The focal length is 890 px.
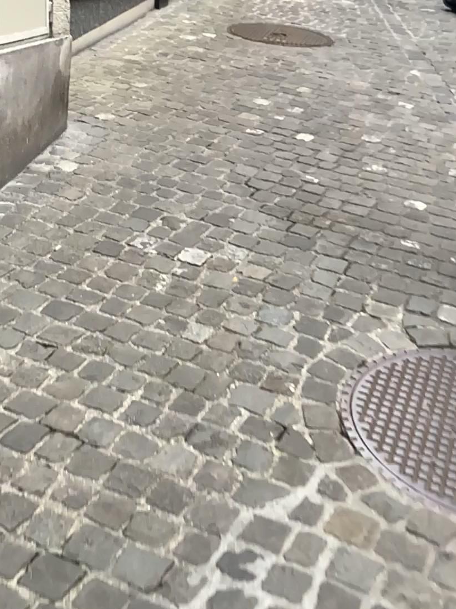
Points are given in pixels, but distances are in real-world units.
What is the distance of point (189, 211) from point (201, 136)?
84 cm

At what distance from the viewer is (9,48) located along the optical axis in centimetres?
299

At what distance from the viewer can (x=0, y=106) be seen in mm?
3043

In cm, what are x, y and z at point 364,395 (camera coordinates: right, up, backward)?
(35, -23, -232)

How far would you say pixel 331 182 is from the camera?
357 centimetres

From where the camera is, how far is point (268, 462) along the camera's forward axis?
204cm

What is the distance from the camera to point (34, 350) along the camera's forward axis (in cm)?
234

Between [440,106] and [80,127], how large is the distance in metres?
2.05

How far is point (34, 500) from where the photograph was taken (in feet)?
6.08

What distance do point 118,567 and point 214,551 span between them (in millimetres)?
191

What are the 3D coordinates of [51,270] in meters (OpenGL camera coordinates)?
(-0.55, 0.10, -2.72)

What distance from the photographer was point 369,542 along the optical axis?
1847 millimetres

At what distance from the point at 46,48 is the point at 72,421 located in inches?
70.3

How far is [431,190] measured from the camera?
3.61 metres

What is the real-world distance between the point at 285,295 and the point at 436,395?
57cm

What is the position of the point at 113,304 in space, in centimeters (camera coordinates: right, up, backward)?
(-33, 0, -258)

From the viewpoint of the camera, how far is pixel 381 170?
377 centimetres
